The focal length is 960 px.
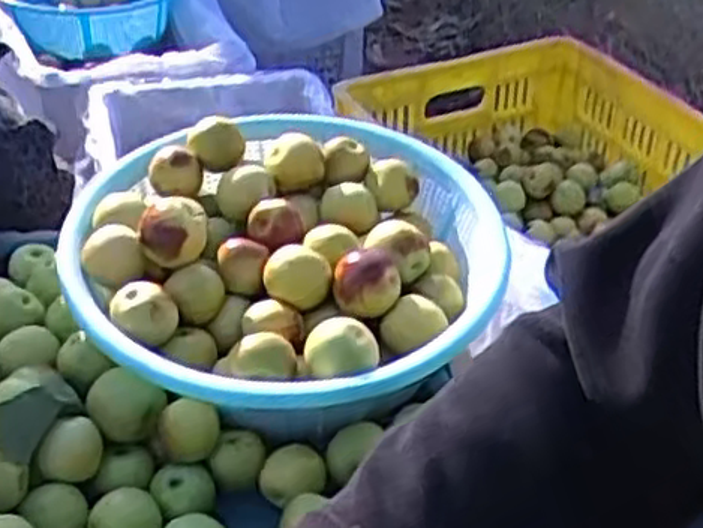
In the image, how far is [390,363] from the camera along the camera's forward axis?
0.510 metres

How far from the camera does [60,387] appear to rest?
1.668ft

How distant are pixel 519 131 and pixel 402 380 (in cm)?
85.4

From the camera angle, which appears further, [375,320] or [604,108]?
[604,108]

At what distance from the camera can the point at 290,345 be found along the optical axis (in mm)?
531

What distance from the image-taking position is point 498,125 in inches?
50.92

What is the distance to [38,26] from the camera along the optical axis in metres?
1.344

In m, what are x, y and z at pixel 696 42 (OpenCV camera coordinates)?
(0.681, -0.437, 1.883)

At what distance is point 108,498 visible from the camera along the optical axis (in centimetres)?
50.5

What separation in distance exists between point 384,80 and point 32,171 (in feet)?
1.856

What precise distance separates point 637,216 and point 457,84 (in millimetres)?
900

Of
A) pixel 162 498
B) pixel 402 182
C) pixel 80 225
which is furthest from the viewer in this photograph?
pixel 402 182

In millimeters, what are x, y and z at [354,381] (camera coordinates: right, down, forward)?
(2, 61, 499)

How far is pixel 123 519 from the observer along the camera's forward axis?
0.499 m

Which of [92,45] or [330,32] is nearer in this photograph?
[92,45]

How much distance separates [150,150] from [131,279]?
5.03 inches

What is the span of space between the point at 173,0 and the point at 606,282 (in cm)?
123.2

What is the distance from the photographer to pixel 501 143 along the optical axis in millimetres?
1275

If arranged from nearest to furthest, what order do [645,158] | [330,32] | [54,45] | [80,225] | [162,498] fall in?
[162,498] < [80,225] < [645,158] < [54,45] < [330,32]

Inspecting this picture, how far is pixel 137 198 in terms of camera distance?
607mm

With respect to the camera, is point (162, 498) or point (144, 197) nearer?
point (162, 498)

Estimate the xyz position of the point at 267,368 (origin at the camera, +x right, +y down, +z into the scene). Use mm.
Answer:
(-45, 56, 516)

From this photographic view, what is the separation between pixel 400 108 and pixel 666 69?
0.805m
